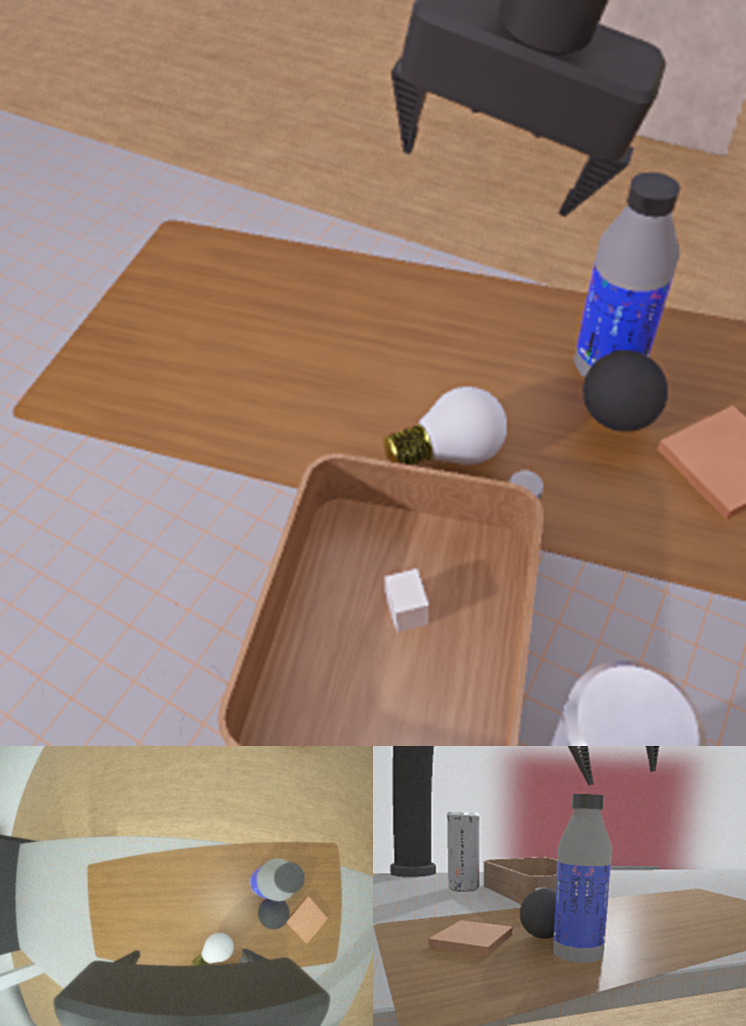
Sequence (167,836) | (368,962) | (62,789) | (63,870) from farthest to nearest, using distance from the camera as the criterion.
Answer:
(62,789) → (167,836) → (63,870) → (368,962)

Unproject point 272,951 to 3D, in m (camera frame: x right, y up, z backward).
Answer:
(0.168, -0.125, -0.290)

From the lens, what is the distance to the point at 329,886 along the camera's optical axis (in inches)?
10.26

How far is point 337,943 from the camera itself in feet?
0.820

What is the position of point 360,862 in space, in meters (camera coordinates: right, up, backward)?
(1.387, 0.211, -0.873)

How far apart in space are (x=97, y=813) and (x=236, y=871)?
1707 millimetres

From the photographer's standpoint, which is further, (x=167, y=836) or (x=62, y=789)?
(x=62, y=789)

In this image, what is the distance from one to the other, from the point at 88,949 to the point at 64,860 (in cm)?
27.9

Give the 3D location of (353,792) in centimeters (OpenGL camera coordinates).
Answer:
(146.9, 86.7, -85.6)

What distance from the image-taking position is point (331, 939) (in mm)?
255

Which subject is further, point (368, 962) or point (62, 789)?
point (62, 789)

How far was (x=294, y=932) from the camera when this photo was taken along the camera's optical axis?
280 millimetres

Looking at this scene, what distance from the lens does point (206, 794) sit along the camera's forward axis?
1214mm

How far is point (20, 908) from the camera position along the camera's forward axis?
1.824ft

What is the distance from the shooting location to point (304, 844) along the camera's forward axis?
0.275 m

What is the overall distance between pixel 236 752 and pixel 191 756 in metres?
0.399

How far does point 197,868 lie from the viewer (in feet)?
1.088

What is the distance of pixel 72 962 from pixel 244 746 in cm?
184.1

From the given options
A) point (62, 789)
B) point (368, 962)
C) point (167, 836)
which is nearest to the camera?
point (368, 962)

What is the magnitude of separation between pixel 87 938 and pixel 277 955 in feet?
1.555

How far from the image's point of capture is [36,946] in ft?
1.681

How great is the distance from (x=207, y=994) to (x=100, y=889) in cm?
40.7
